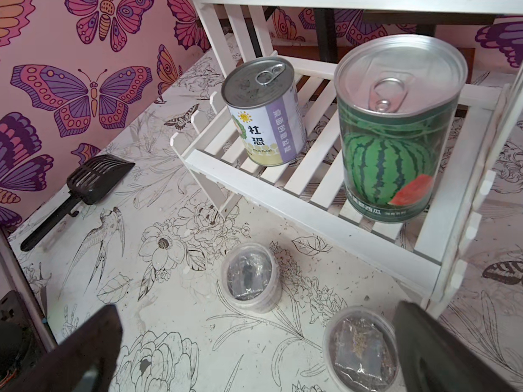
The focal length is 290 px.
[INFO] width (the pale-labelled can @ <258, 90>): 6.5 cm
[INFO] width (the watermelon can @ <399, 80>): 6.8 cm
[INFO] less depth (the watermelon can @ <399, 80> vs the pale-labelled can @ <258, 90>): the watermelon can
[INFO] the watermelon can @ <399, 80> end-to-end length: 13.4 cm
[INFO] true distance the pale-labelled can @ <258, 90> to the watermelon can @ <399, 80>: 13.3 cm
